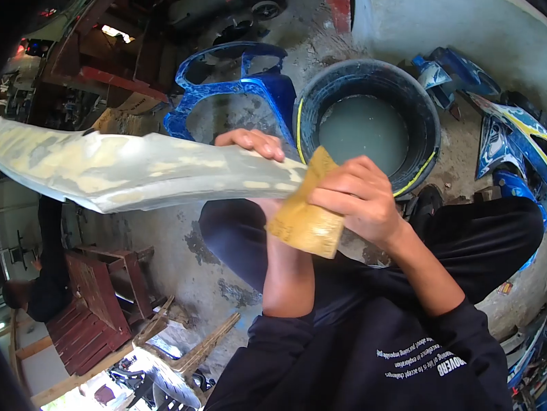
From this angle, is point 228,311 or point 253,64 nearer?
point 253,64

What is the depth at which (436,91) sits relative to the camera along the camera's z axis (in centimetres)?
46.4

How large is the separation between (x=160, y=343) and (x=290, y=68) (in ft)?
6.098

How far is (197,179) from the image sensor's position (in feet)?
0.498

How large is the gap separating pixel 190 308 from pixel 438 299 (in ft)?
3.615

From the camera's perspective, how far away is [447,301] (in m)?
0.216

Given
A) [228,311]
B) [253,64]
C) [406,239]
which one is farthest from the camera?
[228,311]

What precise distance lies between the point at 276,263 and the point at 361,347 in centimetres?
17.6

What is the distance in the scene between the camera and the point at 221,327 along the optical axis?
2.553 ft

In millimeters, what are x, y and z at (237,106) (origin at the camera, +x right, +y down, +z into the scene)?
(-147, -389, 762)

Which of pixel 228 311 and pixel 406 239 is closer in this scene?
pixel 406 239

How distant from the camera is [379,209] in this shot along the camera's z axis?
192mm

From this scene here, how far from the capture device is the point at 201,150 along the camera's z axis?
0.172m

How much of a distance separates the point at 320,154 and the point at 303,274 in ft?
0.539

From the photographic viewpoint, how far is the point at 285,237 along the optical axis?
20.3 centimetres

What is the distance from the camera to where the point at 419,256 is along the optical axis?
22.8 centimetres

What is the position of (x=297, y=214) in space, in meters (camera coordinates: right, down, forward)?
(0.025, 0.009, 0.218)

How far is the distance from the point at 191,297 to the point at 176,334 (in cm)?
43.1

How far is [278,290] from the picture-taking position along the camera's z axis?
29.4 cm

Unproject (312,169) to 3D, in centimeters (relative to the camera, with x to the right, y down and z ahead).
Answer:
(4.5, -4.2, 24.3)

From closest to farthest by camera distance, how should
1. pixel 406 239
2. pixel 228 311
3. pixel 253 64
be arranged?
pixel 406 239
pixel 253 64
pixel 228 311

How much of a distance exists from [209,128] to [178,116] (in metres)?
0.276
